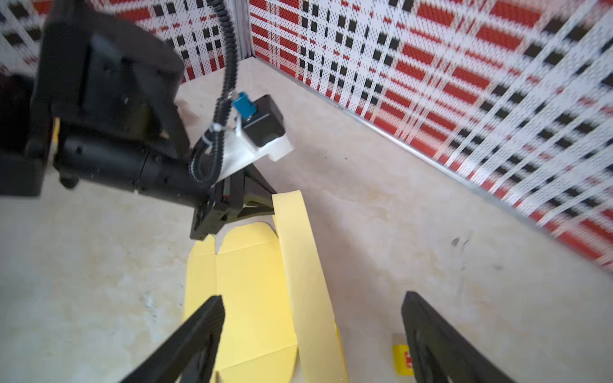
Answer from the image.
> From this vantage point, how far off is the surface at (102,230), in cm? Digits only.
34.0
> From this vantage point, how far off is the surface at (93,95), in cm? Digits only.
13.8
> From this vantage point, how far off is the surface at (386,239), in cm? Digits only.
38.9
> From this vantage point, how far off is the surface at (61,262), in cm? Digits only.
30.8
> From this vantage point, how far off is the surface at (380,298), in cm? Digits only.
33.1
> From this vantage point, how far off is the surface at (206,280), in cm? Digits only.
29.9
